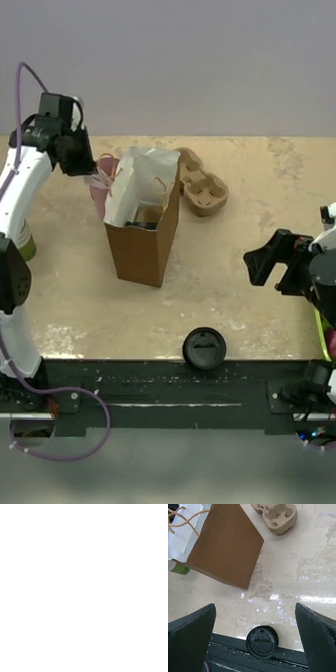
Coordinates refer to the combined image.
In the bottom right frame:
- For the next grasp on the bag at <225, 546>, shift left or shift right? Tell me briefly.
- Left!
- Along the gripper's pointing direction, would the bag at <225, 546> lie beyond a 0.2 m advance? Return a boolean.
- true
